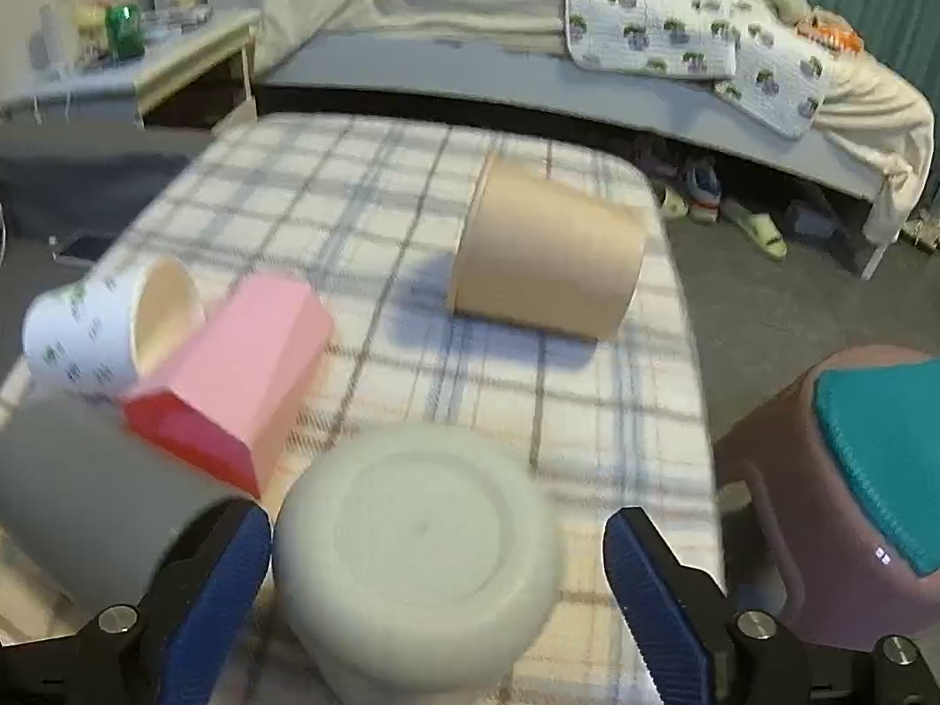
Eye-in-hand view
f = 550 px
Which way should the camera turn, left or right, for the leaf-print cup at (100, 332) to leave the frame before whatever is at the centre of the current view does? right
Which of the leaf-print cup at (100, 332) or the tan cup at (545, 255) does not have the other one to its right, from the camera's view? the tan cup
